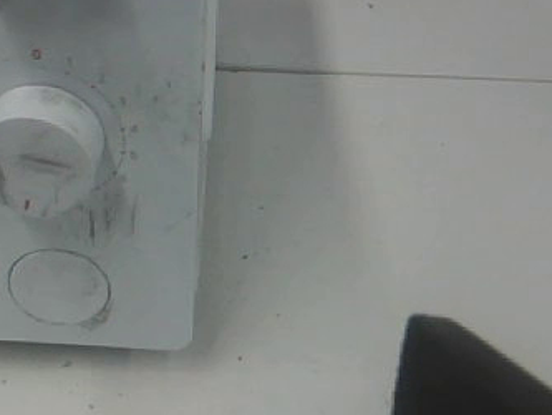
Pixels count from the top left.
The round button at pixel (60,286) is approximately 4 centimeters in width.
